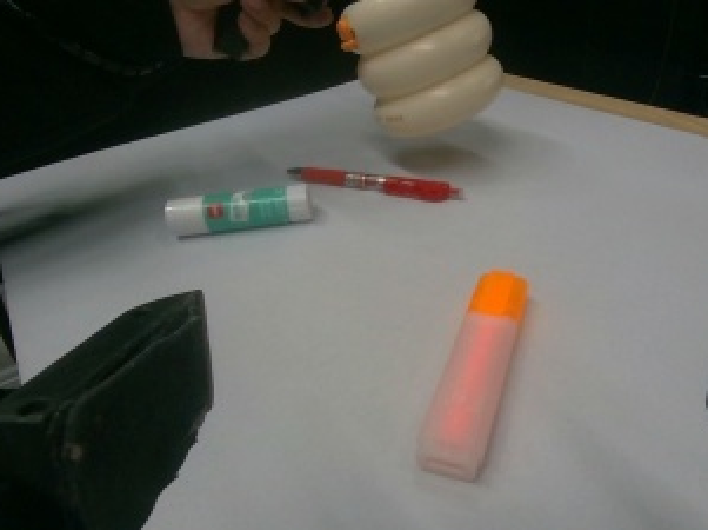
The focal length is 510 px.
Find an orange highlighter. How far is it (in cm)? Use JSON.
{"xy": [457, 429], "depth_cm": 19.3}
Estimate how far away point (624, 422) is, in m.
0.206
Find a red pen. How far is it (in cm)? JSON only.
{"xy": [422, 189], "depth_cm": 37.0}
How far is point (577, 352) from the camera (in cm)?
23.9
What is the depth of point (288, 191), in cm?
34.9
